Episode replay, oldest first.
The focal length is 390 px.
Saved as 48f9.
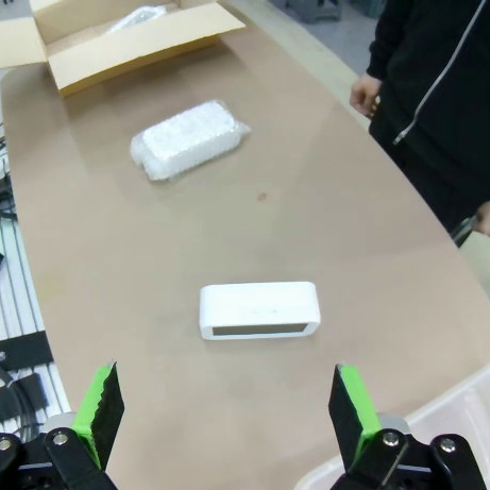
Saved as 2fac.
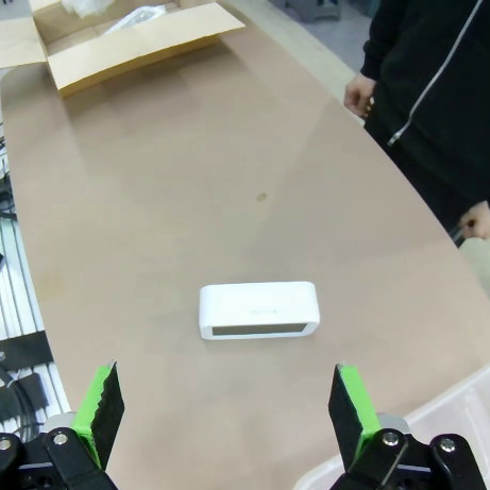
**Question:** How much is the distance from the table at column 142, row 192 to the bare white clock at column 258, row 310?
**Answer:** Approx. 27.3 centimetres

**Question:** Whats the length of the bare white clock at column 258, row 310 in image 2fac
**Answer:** Approx. 13.3 centimetres

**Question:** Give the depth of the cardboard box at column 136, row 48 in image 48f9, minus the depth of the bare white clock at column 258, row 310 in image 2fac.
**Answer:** 15.9 centimetres

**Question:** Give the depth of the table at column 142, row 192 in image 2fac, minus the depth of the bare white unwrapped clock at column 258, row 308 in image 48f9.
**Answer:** 16.0 centimetres

